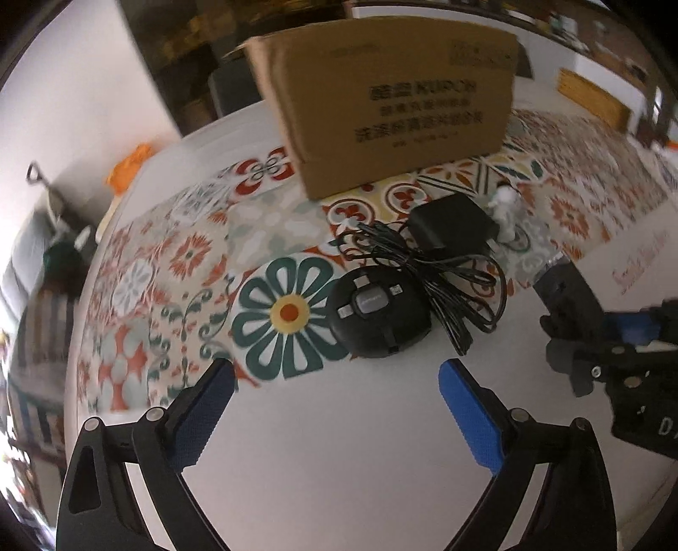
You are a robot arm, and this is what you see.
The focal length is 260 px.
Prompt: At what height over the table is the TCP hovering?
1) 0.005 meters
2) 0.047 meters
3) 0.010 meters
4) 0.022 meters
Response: 4

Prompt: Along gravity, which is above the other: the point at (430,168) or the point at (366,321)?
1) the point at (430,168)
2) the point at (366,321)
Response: 2

